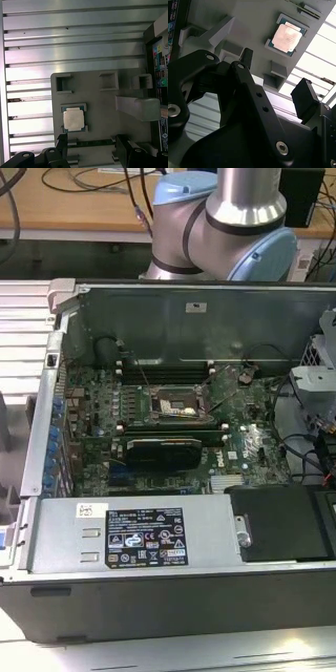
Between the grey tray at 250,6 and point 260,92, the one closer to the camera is point 260,92.
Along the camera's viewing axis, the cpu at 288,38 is 10.6 in out.
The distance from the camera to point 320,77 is 12.9 in.
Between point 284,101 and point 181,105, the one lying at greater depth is point 284,101.
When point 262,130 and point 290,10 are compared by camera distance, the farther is point 290,10.
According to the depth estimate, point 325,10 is 9.8 in from the camera.
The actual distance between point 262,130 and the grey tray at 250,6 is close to 9.6 in.
